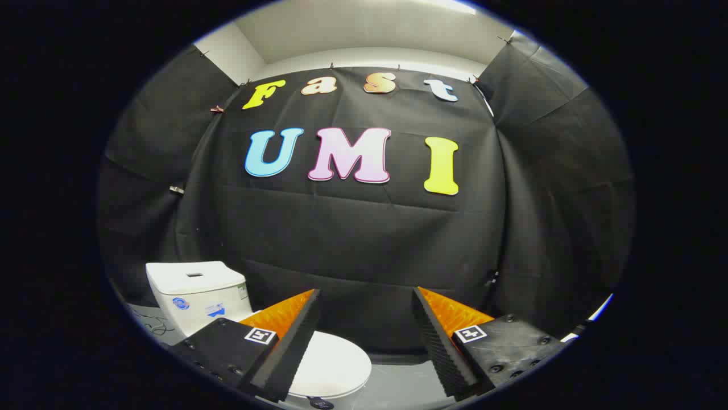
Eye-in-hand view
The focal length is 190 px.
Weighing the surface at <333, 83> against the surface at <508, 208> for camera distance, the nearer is the surface at <508, 208>.
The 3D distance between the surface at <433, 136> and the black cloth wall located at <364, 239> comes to 0.670m.
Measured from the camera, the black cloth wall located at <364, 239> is 0.763m away.
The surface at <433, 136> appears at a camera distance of 0.831m.
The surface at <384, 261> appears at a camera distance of 0.742m.
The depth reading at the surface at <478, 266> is 0.706m.
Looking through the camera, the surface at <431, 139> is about 0.825m away.
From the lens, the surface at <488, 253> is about 0.713m away.
